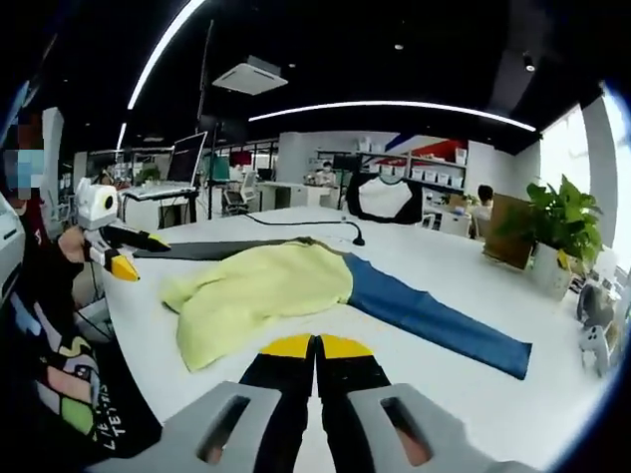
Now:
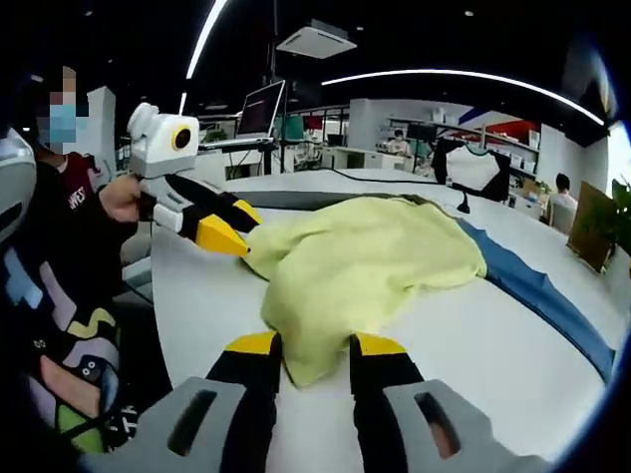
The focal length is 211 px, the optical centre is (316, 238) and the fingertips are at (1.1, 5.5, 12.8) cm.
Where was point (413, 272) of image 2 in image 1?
[273, 306]
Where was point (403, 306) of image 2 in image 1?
[258, 332]
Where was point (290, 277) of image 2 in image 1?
[189, 315]
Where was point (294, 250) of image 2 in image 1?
[195, 295]
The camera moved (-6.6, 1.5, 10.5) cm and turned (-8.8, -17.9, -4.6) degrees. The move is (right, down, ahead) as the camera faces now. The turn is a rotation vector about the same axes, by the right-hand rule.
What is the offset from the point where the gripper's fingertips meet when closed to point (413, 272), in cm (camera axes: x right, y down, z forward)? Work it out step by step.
In image 1: (273, 306)
Lens distortion: too large to triangulate
Depth ≈ 18.2 cm
Right of the camera ≈ 9.2 cm
Down from the camera ≈ 3.2 cm
Offset = (right, down, depth) − fingertips = (9.2, 3.2, 18.2) − (1.1, 5.5, 12.8) = (8.1, -2.3, 5.4) cm
If I closed now, would that point be between the fingertips? no
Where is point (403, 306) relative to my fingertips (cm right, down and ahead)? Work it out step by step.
In image 1: (258, 332)
Lens distortion: too large to triangulate
Depth ≈ 15.1 cm
Right of the camera ≈ 6.9 cm
Down from the camera ≈ 5.4 cm
Offset = (right, down, depth) − fingertips = (6.9, 5.4, 15.1) − (1.1, 5.5, 12.8) = (5.8, -0.1, 2.3) cm
If I closed now, would that point be between the fingertips? no
